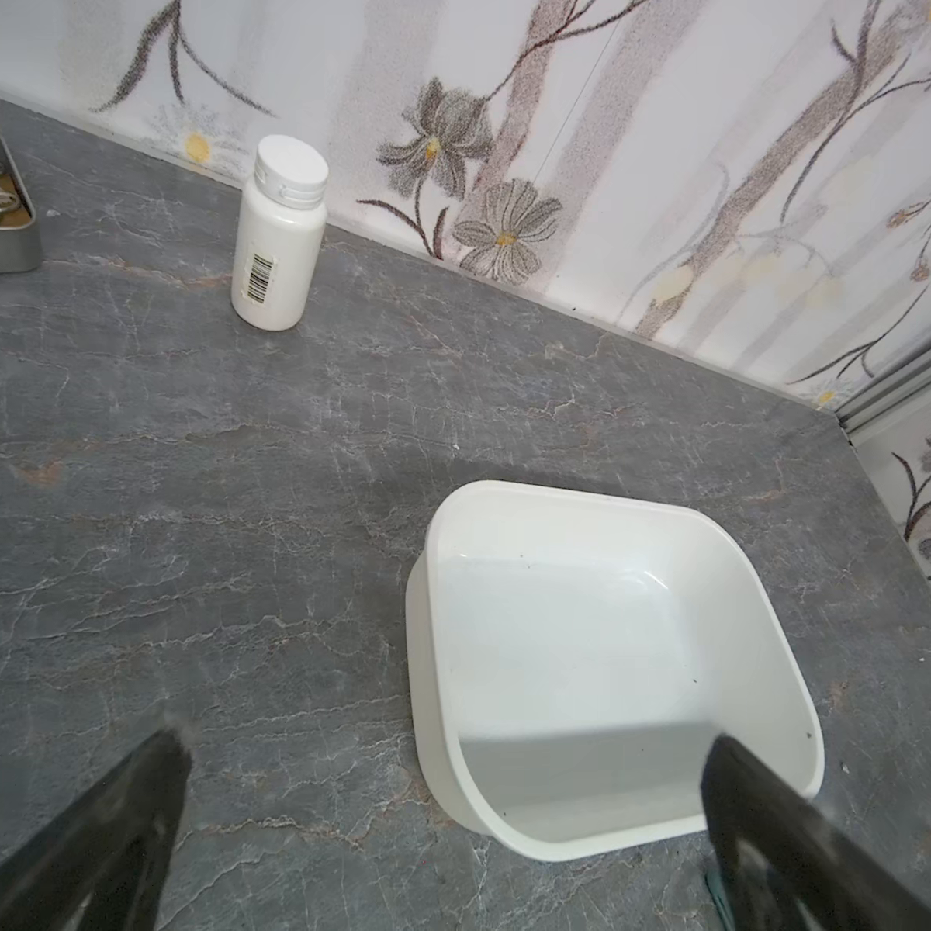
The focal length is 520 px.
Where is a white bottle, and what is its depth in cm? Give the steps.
Pixel: (282, 215)
Edges: (238, 228), (321, 238)
Span in the image = sqrt((321 - 238)^2 + (238 - 228)^2) = 84 px
Actual span: about 4.9 cm
Depth = focal length * actual span / span in the image = 520 * 4.9 / 84 = 30.3 cm
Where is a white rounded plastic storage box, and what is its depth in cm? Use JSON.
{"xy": [597, 642], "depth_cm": 34.2}
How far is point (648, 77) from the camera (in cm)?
42.0
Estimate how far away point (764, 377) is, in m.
0.697
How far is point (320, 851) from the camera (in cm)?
22.8
